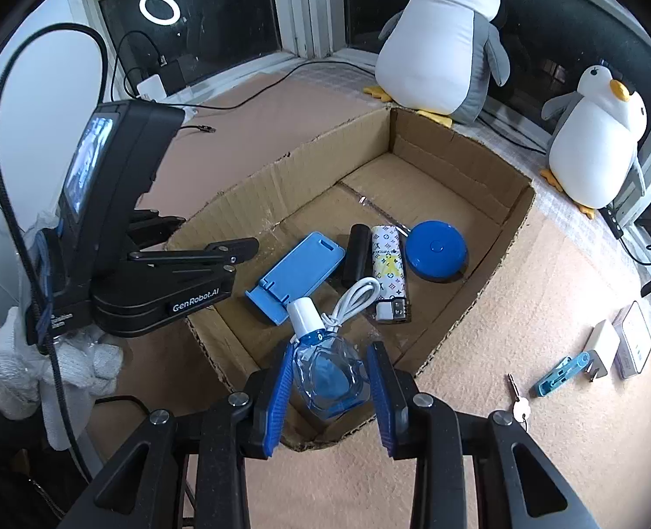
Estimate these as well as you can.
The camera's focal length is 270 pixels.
> Report the depth value at the cardboard box near (480, 161).
roughly 0.204 m
> In this picture, how far from the camera is the round blue case near (435, 249)?
roughly 0.194 m
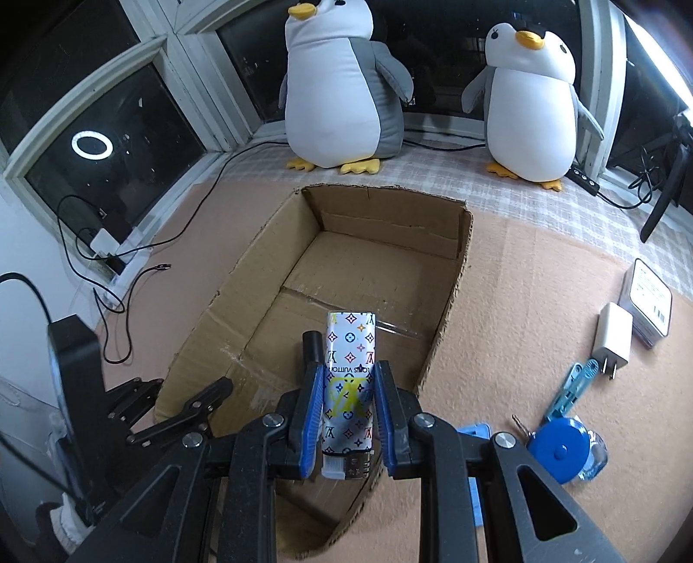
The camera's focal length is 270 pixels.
> Report the depth value at the patterned lighter near (350, 381).
roughly 0.111 m
> In this picture, how far from the camera is the point at (269, 253)?
roughly 0.238 m
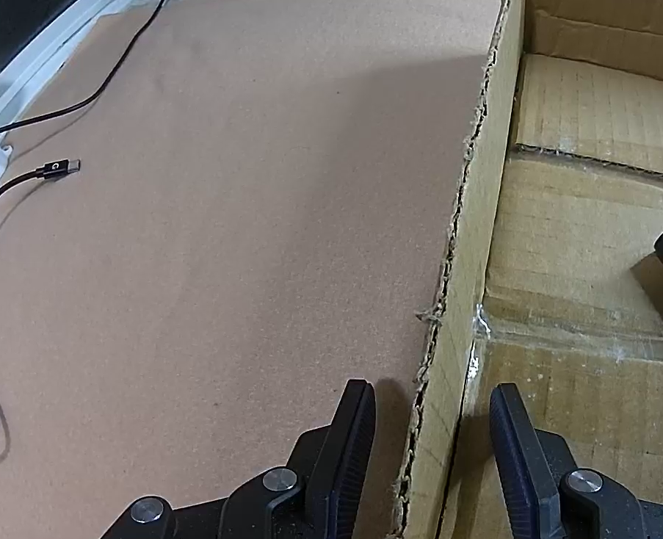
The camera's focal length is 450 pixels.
> Report the depth value at the cork mat near (208, 178).
roughly 0.204 m
> In this picture, how far from the camera is the point at (467, 382)?
roughly 0.126 m
